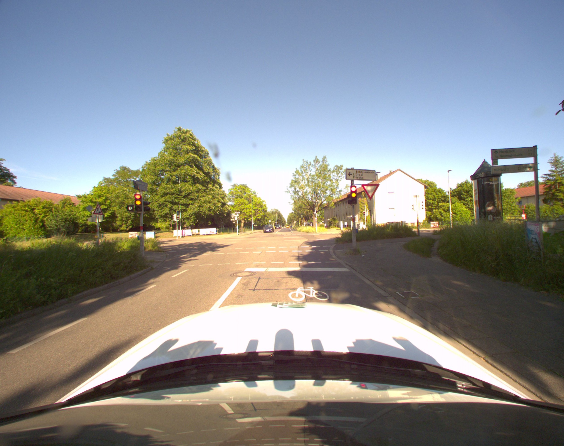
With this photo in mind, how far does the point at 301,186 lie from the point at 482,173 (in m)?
23.9

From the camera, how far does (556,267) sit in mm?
4147

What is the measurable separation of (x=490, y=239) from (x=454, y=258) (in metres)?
1.21

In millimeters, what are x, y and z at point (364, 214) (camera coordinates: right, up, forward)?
(10993, 940, 29428)

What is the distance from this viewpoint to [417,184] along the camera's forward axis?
122ft

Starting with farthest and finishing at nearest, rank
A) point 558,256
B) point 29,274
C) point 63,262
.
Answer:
point 63,262 → point 29,274 → point 558,256

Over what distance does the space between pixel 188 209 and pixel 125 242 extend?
58.4 feet

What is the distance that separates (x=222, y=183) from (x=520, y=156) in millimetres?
42310

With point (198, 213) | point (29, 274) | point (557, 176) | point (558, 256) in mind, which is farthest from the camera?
point (557, 176)

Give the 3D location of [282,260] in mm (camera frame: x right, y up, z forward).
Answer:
(-155, -1553, 8603)

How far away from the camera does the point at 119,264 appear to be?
6731 mm

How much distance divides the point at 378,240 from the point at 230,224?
33665 mm

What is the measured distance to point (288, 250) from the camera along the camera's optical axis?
1179 cm

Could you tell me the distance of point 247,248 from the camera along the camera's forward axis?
1312 centimetres

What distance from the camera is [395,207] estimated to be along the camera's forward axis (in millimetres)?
36687

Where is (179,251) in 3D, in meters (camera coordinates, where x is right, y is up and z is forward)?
(-6.65, -1.85, 13.18)

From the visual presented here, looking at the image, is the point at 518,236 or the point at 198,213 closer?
the point at 518,236

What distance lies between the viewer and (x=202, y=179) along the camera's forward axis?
33.5 metres

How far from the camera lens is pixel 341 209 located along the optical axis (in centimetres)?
5414

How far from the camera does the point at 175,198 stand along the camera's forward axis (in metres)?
29.6

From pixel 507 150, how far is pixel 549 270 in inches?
114

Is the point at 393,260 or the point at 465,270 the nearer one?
the point at 465,270

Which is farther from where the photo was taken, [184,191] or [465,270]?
[184,191]
